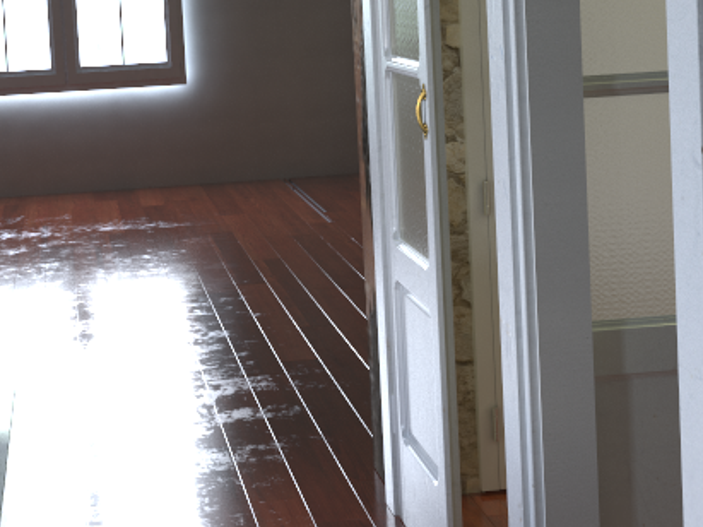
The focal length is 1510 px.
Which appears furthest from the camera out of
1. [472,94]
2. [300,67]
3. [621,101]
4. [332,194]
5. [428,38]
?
[300,67]

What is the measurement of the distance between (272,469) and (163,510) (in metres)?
0.42

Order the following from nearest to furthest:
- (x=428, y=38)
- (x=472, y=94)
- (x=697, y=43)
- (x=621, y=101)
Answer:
(x=697, y=43)
(x=621, y=101)
(x=428, y=38)
(x=472, y=94)

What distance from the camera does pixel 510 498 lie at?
9.51ft

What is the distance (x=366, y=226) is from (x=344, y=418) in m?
0.88

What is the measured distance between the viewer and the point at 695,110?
1.90m

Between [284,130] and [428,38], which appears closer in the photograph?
[428,38]

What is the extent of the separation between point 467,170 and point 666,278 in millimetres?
1150

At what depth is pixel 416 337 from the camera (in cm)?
367

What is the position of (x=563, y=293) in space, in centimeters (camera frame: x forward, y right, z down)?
(274, 37, 5)

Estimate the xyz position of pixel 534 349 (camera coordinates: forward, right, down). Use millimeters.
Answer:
(2755, 318, 148)

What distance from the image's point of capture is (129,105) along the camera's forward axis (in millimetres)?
9954

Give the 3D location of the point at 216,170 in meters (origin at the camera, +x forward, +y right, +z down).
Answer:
(10.15, -0.91, -0.62)

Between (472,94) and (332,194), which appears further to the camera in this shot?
(332,194)

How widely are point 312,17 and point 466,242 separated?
20.6 ft

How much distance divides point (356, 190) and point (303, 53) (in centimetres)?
116

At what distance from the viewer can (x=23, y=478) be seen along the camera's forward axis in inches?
172

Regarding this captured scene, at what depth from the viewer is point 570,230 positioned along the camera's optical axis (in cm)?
272

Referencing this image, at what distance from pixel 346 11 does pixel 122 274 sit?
11.7ft

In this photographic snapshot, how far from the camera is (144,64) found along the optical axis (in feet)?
32.2

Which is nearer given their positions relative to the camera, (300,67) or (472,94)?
(472,94)

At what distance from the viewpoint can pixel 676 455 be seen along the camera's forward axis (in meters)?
2.96

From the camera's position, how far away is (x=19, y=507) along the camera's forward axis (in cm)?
413
